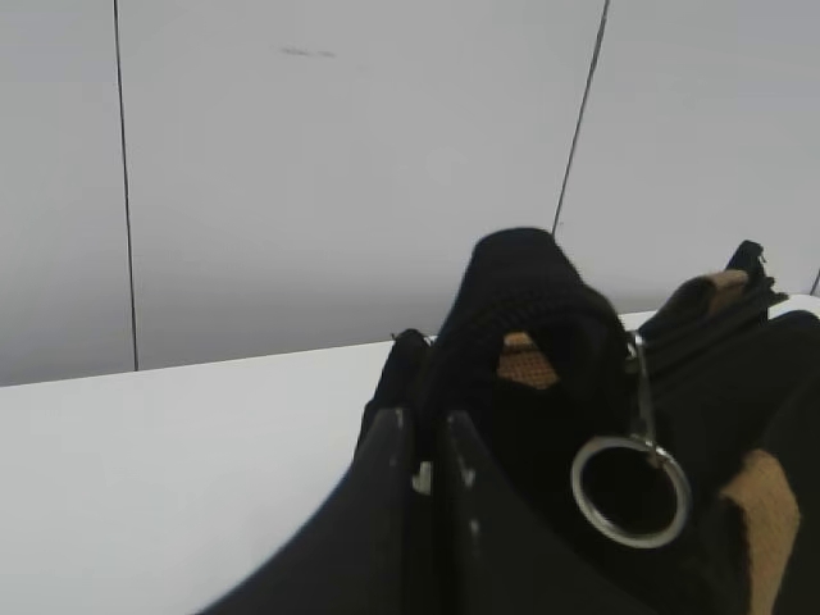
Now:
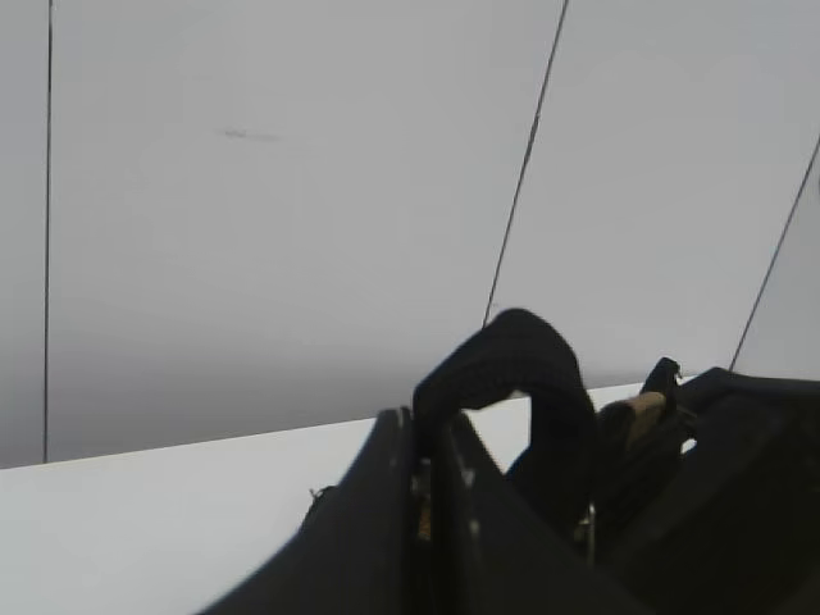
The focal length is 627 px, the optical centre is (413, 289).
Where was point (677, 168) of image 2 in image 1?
[753, 78]
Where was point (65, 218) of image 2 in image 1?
[143, 139]
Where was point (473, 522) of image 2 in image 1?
on the gripper
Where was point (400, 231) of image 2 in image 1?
[461, 150]
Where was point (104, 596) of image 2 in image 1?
[195, 480]
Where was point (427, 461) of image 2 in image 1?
on the gripper
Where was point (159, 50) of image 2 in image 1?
out of view
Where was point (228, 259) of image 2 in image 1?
[294, 179]
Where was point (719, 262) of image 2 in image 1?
[797, 180]
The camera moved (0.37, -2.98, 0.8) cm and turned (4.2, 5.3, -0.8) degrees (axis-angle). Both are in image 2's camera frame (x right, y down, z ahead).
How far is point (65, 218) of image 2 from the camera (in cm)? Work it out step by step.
Match in image 1: (143, 139)
Lens distortion: small
Corrected for the turn = (143, 139) rotated by (-4.2, -5.3, 0.8) degrees = (78, 177)
Parallax in y = 177 − 218 = -41 px
Pixels from centre = 177 − 289 = -112 px
Depth = (focal length × move down − pixels from centre × move ahead) / parallax = (627 × (-2.98) − (-112) × 0.8) / (-41) = (-1868.46 − (-89.6)) / (-41) = -1778.86 / (-41) = 43.4 cm
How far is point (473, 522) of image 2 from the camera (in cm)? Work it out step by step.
Match in image 1: it moves with the camera, so can't triangulate
Depth ≈ 8.0 cm
